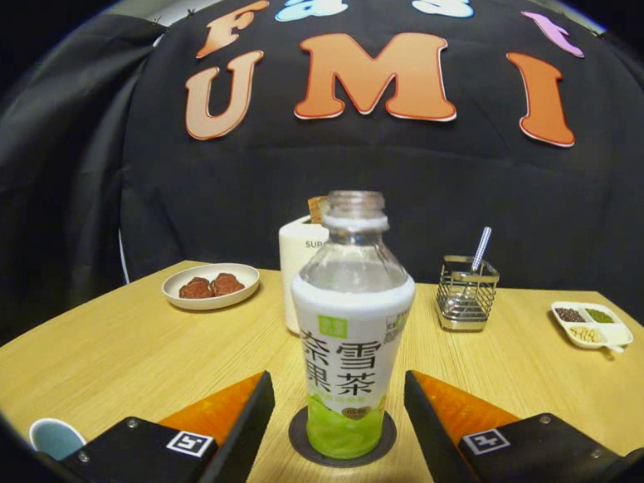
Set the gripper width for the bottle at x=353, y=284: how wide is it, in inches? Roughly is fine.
roughly 2 in
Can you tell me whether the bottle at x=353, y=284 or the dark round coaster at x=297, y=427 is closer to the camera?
the bottle
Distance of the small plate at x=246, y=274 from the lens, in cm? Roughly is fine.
roughly 51 cm
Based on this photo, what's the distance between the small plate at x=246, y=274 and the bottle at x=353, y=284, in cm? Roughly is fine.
roughly 45 cm
